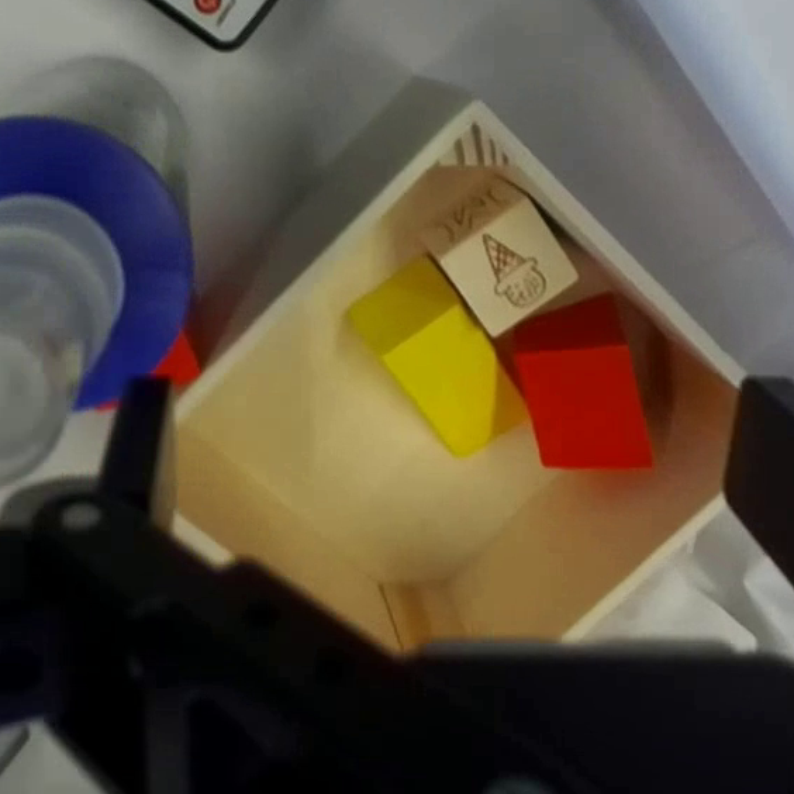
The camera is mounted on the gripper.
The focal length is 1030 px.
From the camera's angle, does the yellow block at x=451, y=372 head right if it's pushed away from the red block at x=590, y=392?
[A] yes
[B] no
Answer:
[B]
Which object has less sideways clearance from the picture's left border, the red block at x=590, y=392 or the yellow block at x=451, y=372?
[A] the red block
[B] the yellow block
Answer:
[B]
